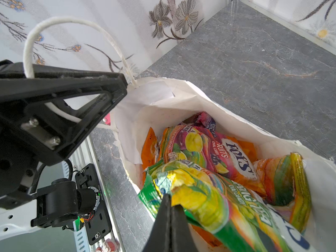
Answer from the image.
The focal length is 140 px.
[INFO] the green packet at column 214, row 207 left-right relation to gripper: right
